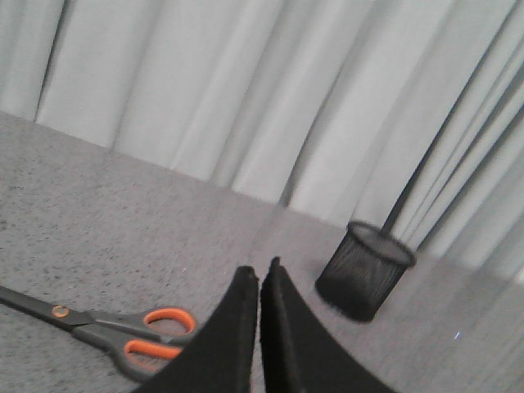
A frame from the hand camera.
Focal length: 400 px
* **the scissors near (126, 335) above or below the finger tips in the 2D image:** Below.
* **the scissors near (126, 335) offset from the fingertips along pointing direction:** 15.4 cm.
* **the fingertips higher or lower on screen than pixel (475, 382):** Higher.
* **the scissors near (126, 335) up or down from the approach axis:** Down.
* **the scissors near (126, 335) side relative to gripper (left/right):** Left.
